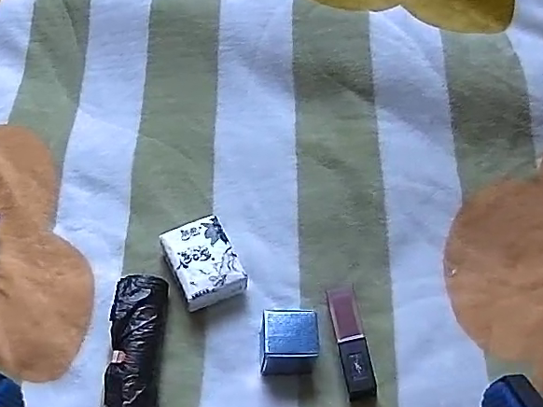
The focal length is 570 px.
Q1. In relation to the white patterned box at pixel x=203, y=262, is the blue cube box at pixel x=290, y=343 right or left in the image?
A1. right

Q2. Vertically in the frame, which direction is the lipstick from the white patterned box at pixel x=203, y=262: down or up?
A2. down

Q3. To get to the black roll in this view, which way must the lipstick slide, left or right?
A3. left

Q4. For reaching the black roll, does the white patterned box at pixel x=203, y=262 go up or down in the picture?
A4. down

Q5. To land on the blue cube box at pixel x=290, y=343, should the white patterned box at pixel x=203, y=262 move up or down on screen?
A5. down

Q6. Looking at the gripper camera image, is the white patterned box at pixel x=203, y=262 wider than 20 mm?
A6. yes

